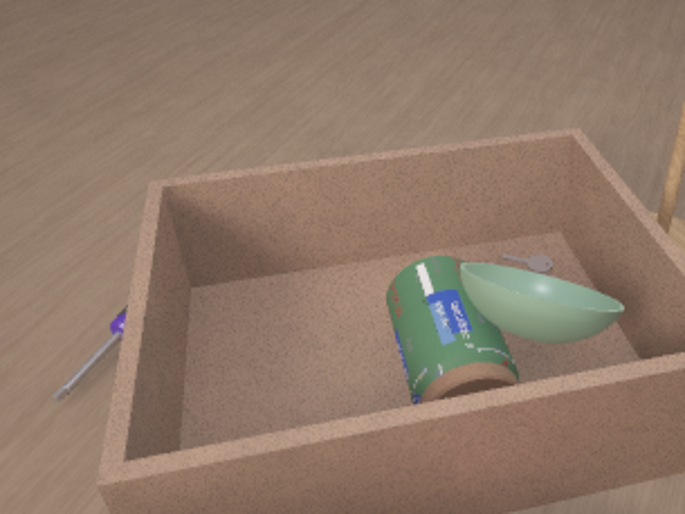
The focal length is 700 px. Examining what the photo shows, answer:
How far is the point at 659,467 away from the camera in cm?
48.2

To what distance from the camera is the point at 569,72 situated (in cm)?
100.7

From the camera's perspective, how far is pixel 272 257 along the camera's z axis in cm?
68.5

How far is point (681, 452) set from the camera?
1.554 feet

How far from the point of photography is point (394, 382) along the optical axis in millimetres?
581

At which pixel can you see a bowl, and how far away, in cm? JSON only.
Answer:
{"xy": [533, 310], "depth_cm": 45.7}

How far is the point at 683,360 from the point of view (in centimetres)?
41.9

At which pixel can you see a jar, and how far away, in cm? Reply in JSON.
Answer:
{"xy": [445, 333], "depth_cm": 50.7}

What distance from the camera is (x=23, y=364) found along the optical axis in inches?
25.32
